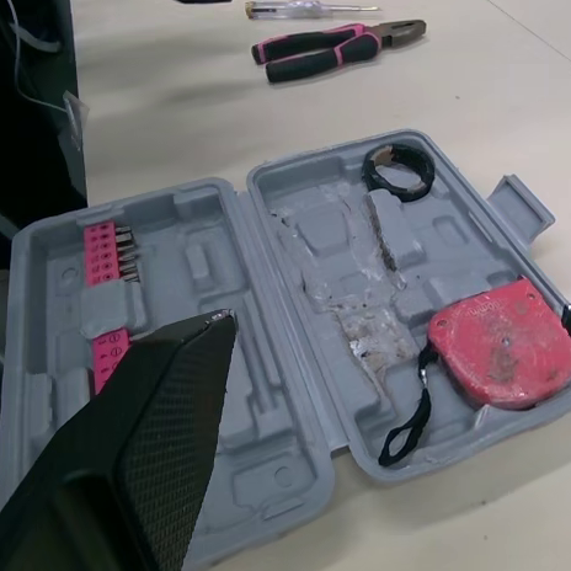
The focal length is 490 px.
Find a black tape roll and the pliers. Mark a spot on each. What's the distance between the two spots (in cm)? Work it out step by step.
Black tape roll: pixel (405, 155), depth ~ 31.4 cm
Pliers: pixel (356, 42), depth ~ 41.1 cm
Difference across the image ~ 12.5 cm
Depth difference = 41.1 - 31.4 = 9.7 cm
Distance = sqrt(difference across the image**2 + depth difference**2) = sqrt(12.5**2 + 9.7**2) = 15.8 cm
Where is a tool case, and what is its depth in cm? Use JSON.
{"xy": [287, 251], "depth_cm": 26.8}
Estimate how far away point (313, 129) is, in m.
0.36
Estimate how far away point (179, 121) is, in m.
0.37
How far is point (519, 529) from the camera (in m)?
0.19
